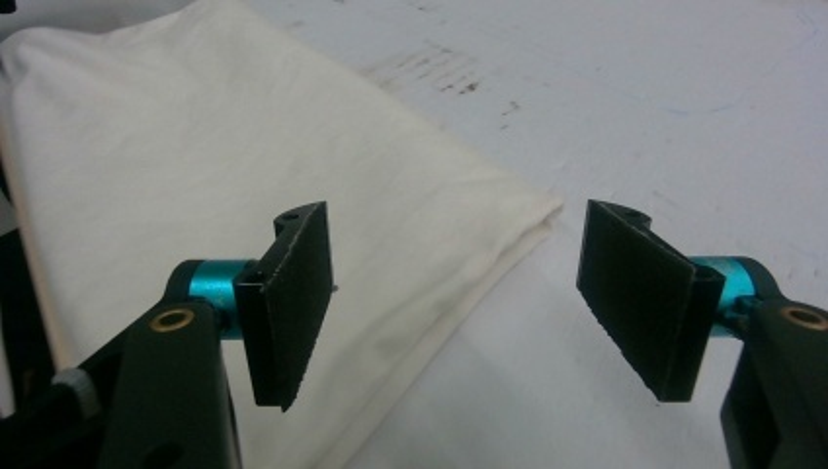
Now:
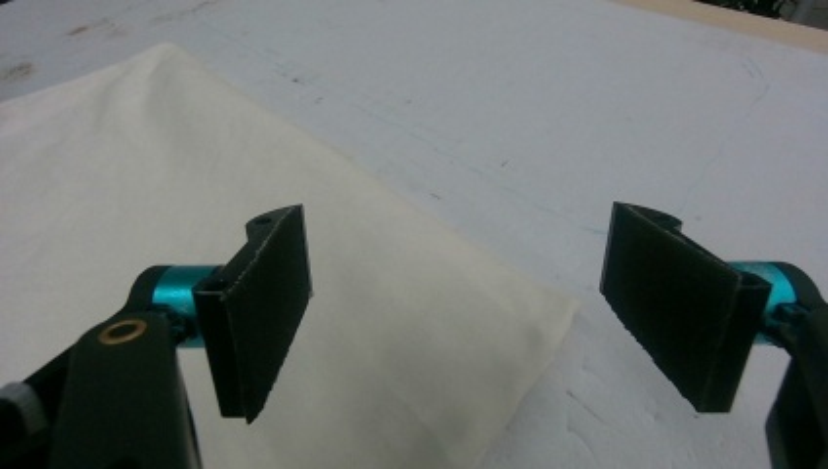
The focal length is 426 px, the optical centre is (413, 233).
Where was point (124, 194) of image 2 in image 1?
[298, 73]
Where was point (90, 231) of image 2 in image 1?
[279, 93]
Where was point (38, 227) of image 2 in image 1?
[237, 90]
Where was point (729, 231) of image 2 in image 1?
[777, 116]
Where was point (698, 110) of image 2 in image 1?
[756, 43]
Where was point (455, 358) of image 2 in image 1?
[572, 172]
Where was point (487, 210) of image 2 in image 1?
[586, 95]
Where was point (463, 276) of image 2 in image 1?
[572, 130]
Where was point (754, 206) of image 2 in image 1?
[798, 102]
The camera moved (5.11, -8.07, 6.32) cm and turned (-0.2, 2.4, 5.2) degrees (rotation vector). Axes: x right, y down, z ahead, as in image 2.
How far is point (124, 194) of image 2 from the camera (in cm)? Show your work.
Match in image 1: (298, 73)
Lens distortion: small
Corrected for the turn = (298, 73) rotated by (0.2, -2.4, -5.2) degrees = (264, 81)
Shift in x = 264 - 124 = 140 px
Pixels from centre = 264 - 413 = -149 px
Depth = (focal length * move right - pixels from centre * move ahead) / shift = (426 * 5.11 - (-149) * 6.32) / 140 = (2176.86 - (-941.68)) / 140 = 3118.54 / 140 = 22.3 cm
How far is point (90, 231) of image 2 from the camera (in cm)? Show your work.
Match in image 1: (279, 93)
Lens distortion: small
Corrected for the turn = (279, 93) rotated by (0.2, -2.4, -5.2) degrees = (246, 103)
Shift in x = 246 - 90 = 156 px
Pixels from centre = 246 - 413 = -167 px
Depth = (focal length * move right - pixels from centre * move ahead) / shift = (426 * 5.11 - (-167) * 6.32) / 156 = (2176.86 - (-1055.44)) / 156 = 3232.3 / 156 = 20.7 cm
